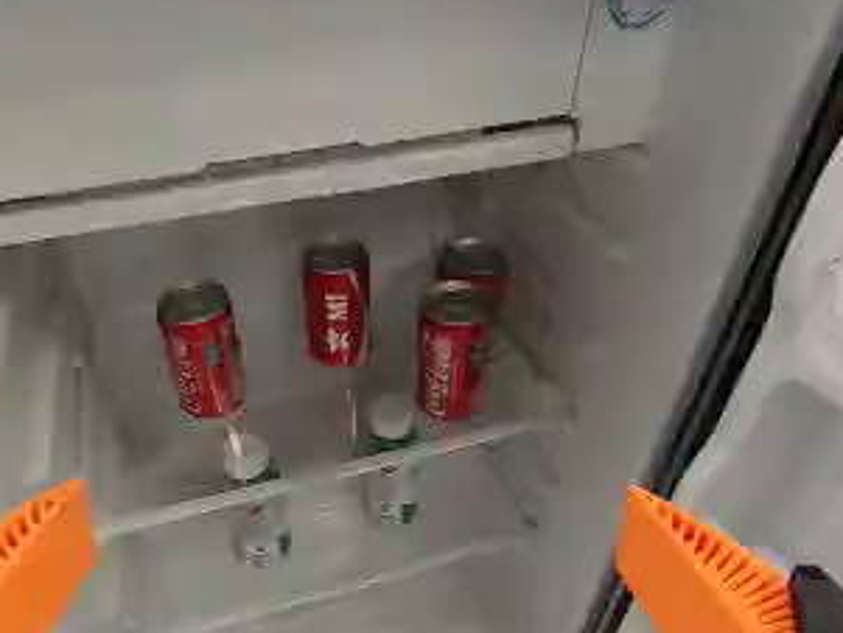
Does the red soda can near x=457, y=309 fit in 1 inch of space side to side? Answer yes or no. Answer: no
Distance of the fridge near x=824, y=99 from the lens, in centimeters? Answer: approx. 30.1 centimeters
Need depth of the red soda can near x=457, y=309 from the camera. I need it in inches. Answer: approx. 19.6 inches
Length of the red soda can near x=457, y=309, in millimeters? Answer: approx. 114 millimeters
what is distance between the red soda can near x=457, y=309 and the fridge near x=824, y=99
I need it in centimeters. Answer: approx. 25.5 centimeters
